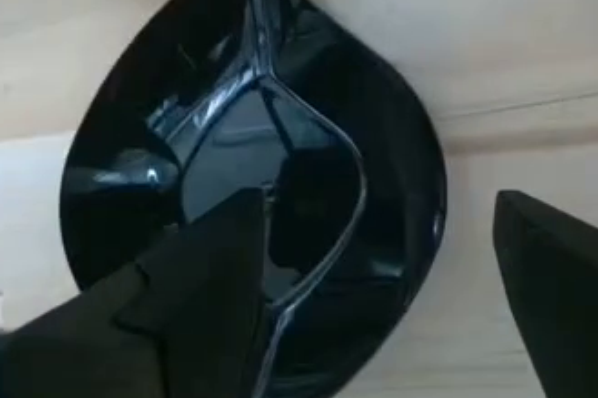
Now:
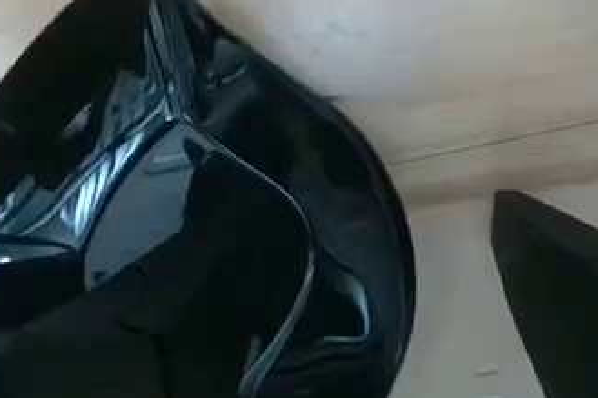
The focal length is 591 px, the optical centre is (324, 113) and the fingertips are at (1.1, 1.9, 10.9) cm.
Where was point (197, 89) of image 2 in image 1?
[281, 49]
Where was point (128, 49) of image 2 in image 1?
[231, 19]
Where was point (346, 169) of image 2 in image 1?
[398, 123]
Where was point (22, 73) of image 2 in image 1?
[148, 34]
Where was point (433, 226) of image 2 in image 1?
[465, 172]
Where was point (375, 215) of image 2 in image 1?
[419, 162]
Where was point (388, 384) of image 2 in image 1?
[407, 303]
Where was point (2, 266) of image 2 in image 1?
[124, 185]
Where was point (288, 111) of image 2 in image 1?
[353, 73]
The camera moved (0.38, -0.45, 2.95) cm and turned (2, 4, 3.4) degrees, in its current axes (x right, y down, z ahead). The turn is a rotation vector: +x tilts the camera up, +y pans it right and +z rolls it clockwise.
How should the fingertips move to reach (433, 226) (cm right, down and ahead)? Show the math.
Same point in image 1: (465, 172)
Lens distortion: small
With the camera's turn undone = (465, 172) rotated by (-2, -4, -3.4) degrees = (426, 185)
Parallax in y = 185 - 226 = -41 px
Pixels from centre = 185 - 113 = 72 px
Depth = (focal length · move down - pixels from centre · move ahead) / parallax = (591 · (-0.45) - 72 · 2.95) / (-41) = (-265.95 - 212.4) / (-41) = -478.35 / (-41) = 11.7 cm
Right of the camera = (x - centre x) · depth / focal length = (433 - 324) · 11.7 / 591 = 2.2 cm
Down from the camera = (y - centre y) · depth / focal length = (226 - 113) · 11.7 / 591 = 2.2 cm
Offset = (right, down, depth) - fingertips = (2.2, 2.2, 11.7) - (1.1, 1.9, 10.9) = (1.1, 0.3, 0.8) cm
Between the fingers? maybe
